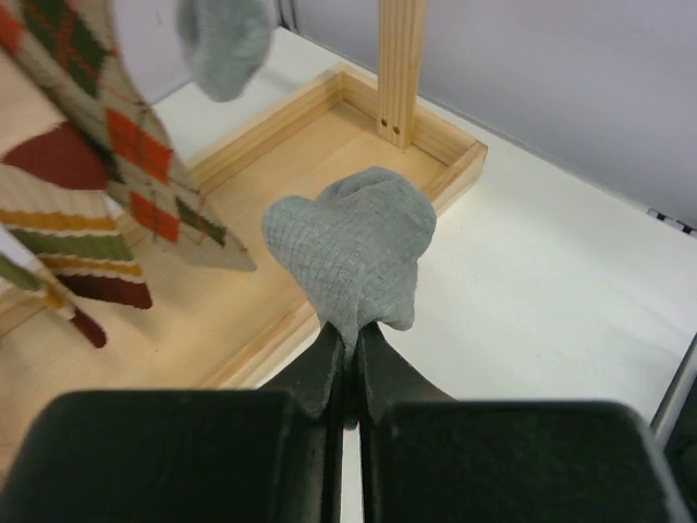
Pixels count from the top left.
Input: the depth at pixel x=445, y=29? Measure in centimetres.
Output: 57 cm.
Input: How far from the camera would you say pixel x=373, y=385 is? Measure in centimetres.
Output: 9 cm.
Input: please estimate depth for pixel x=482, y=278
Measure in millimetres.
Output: 448 mm.
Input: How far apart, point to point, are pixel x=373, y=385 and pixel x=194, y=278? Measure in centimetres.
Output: 41 cm.
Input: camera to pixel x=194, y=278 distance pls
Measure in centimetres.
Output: 45 cm.
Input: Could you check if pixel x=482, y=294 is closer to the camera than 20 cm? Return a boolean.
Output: False
